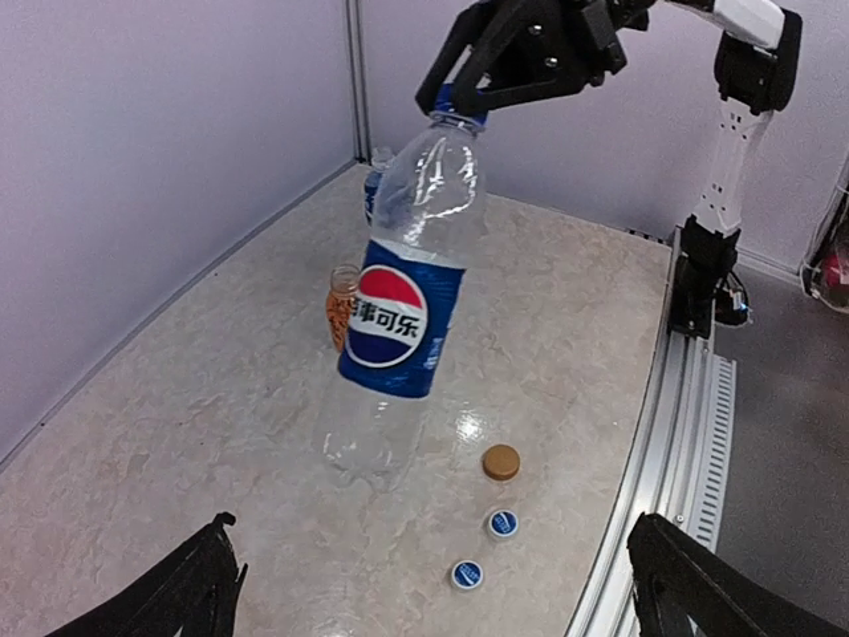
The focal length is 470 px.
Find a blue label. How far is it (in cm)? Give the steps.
Pixel: (405, 299)
Endpoints: (379, 390), (415, 262)
Size in pixels = sqrt((415 - 379)**2 + (390 - 262)**2) = 133 px
Actual size ~ 7.2 cm
Distance = focal length * actual size / size in pixels = 470 * 7.2 / 133 = 25.4 cm
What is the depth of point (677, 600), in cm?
7.3
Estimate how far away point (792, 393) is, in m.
0.53
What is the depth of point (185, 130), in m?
0.64
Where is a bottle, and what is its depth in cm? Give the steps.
Pixel: (429, 211)
Endpoints: (360, 276), (455, 301)
Size in pixels = sqrt((455 - 360)**2 + (301 - 276)**2) = 98 px
Actual size ~ 5.2 cm
Distance = focal length * actual size / size in pixels = 470 * 5.2 / 98 = 24.9 cm
